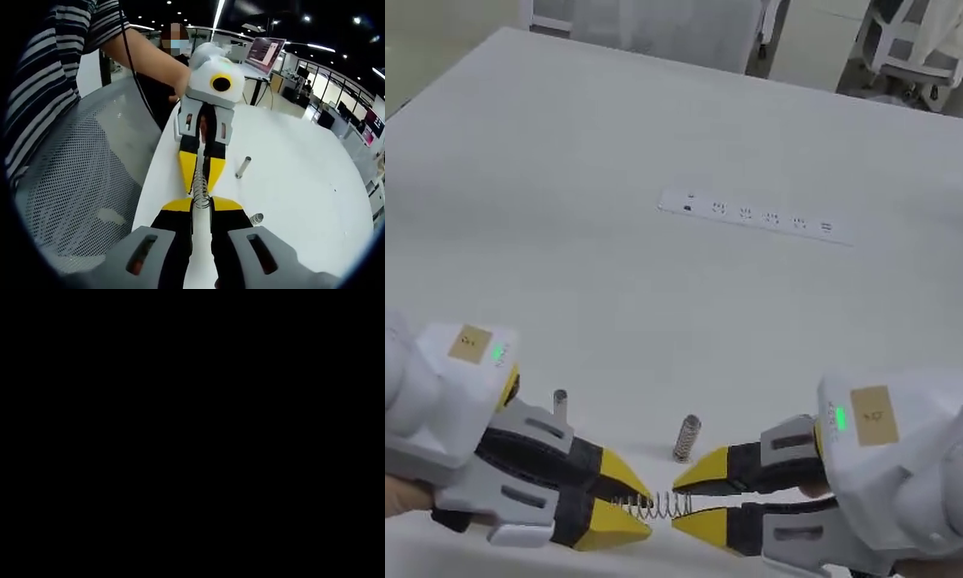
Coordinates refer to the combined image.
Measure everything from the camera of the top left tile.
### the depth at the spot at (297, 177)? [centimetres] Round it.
27

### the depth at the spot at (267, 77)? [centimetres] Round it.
49

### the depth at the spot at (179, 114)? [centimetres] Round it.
17

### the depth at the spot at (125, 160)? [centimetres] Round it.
23

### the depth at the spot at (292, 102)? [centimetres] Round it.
366

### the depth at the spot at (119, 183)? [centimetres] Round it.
20

